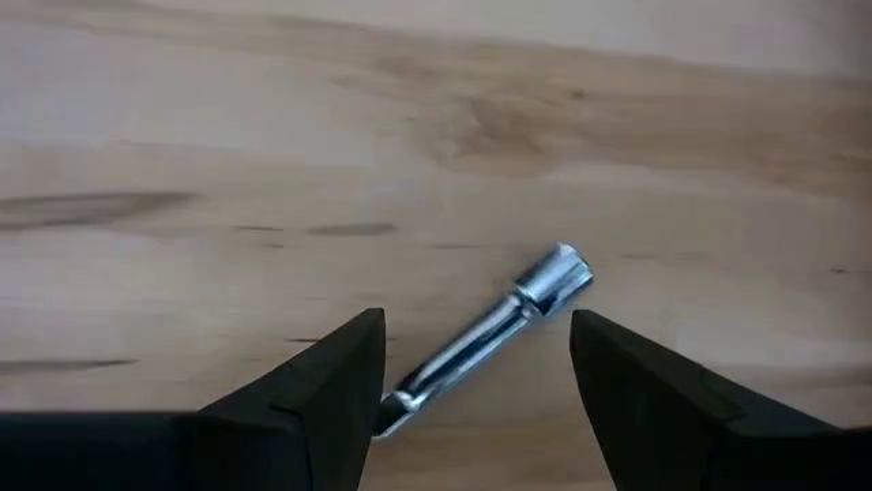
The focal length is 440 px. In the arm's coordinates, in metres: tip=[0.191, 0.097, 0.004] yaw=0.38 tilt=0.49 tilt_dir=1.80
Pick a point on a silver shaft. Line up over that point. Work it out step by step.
Silver shaft: pixel (559, 277)
Where the gripper would land: (472, 321)
Offset right in the picture ≈ 0.023 m
Offset up in the picture ≈ 0.011 m
Picture right, in the arm's axes = (cos(yaw), sin(yaw)) = (cos(0.38), sin(0.38)) = (0.929, 0.371)
Picture up, in the arm's axes = (-sin(yaw), cos(yaw)) = (-0.371, 0.929)
Move = offset right · picture right + offset up · picture up = 0.023 · (0.929, 0.371) + 0.011 · (-0.371, 0.929) = (0.017, 0.019) m
New position = tip + move = (0.191, 0.097) + (0.017, 0.019) = (0.208, 0.116) m
Distance to move = √(0.017² + 0.019²) = 0.025 m
Already lined up (within 0.02 m)? 0.025 ≥ 0.02, so no
